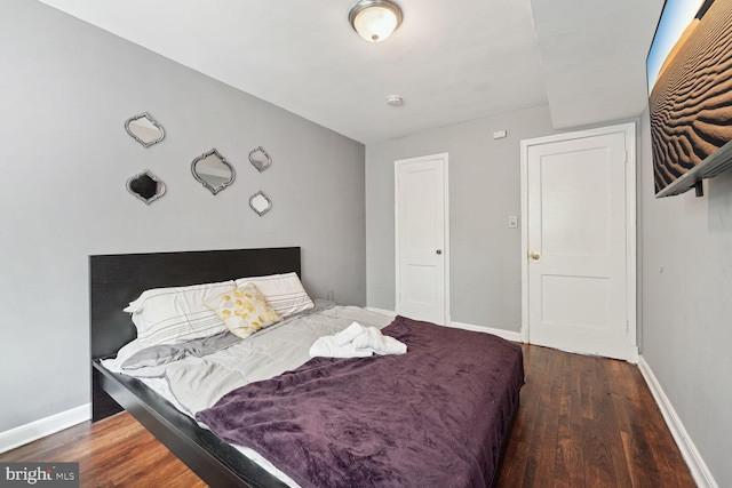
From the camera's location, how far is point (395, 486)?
87 cm

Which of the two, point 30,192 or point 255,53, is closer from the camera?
point 30,192

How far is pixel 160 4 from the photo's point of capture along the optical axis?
181 centimetres

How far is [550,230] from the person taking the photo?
3104 mm

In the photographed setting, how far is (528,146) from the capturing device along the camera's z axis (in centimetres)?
320

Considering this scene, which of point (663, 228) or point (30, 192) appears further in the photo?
point (663, 228)

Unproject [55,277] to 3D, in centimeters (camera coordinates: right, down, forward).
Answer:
(-186, 20, 184)

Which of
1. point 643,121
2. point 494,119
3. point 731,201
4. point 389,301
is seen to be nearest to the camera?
point 731,201

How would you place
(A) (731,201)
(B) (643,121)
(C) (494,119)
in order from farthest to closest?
(C) (494,119), (B) (643,121), (A) (731,201)

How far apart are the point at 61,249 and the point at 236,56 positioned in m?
1.75

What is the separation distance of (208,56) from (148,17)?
17.1 inches

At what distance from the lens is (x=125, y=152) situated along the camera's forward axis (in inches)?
83.4

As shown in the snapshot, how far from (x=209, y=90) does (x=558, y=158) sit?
130 inches

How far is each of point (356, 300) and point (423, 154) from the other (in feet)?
7.00

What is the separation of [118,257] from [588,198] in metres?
3.91

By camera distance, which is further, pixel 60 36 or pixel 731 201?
pixel 60 36

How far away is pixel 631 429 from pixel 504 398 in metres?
0.96

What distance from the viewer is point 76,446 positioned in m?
1.71

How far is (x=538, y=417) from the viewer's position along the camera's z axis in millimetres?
1912

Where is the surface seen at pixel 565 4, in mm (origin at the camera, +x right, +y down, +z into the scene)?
(939, -1130, 1446)

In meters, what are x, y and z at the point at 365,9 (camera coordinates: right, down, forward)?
(0.00, -1.35, 1.77)

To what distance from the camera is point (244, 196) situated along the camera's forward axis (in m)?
2.87

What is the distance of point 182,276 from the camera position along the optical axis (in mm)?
2373
